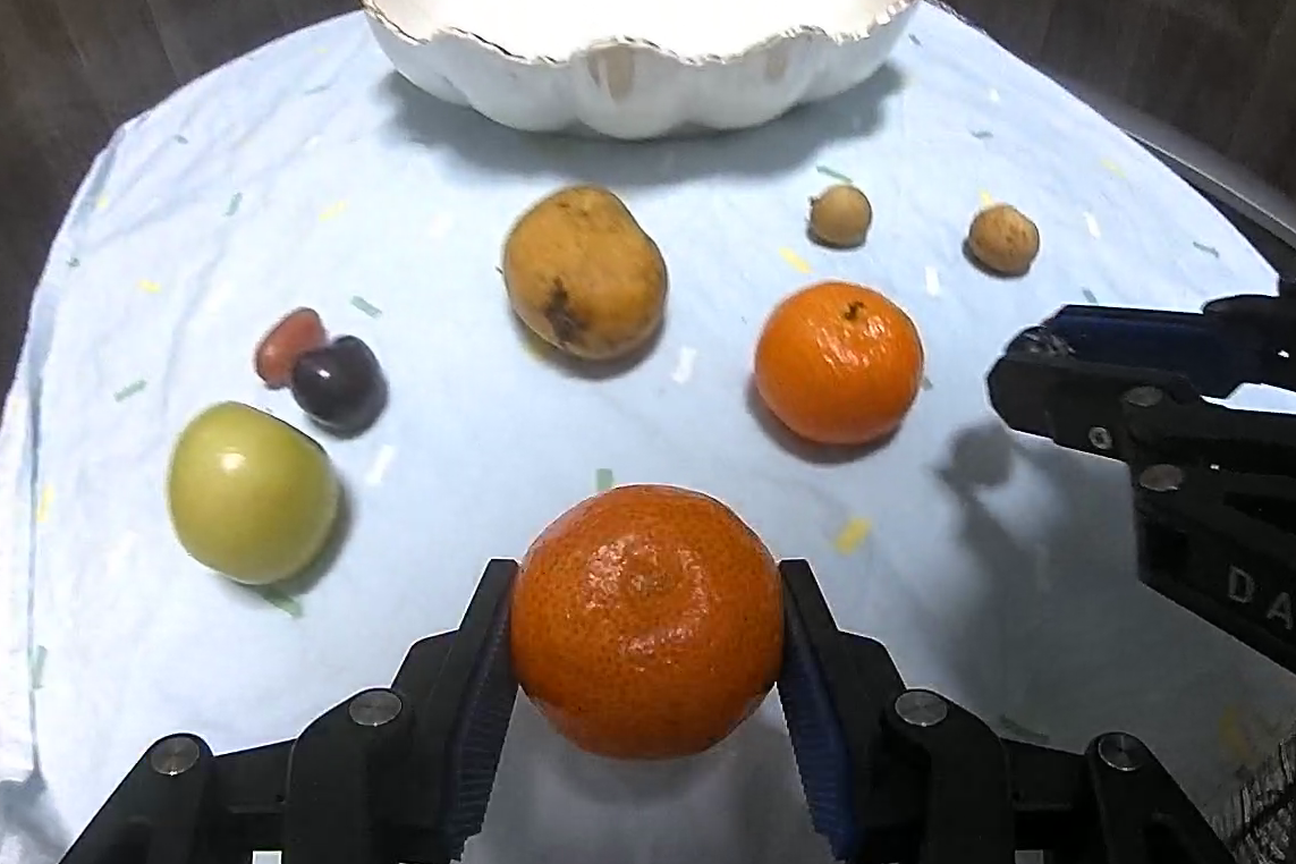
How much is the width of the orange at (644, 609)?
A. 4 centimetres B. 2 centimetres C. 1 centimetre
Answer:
A
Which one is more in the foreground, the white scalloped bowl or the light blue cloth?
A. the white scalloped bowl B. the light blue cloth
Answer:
B
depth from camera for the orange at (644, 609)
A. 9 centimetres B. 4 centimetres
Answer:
A
